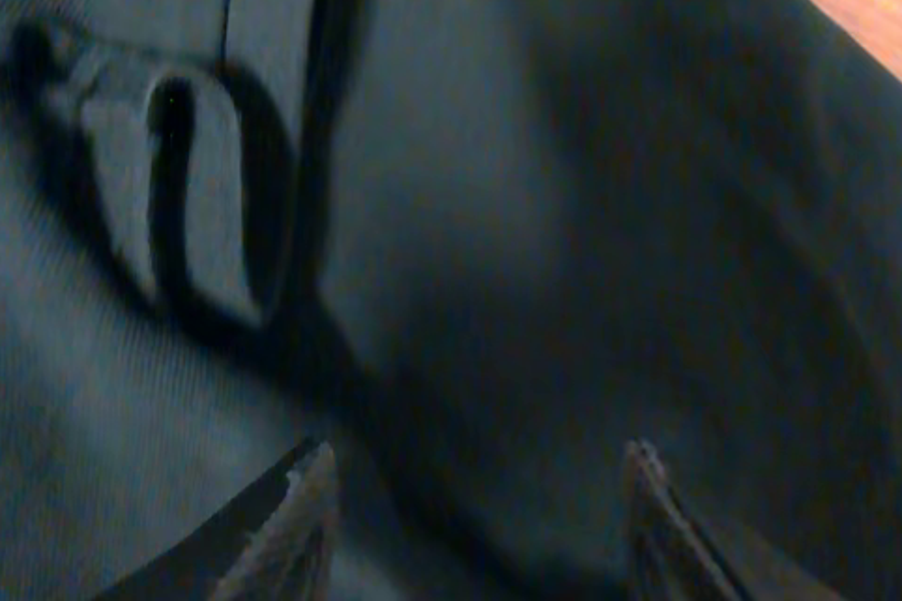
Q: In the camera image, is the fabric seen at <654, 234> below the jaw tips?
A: No.
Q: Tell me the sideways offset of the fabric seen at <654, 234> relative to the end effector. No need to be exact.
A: Right: 5cm.
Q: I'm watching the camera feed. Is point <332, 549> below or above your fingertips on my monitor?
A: Below.
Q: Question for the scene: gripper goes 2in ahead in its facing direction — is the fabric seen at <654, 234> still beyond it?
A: Yes.
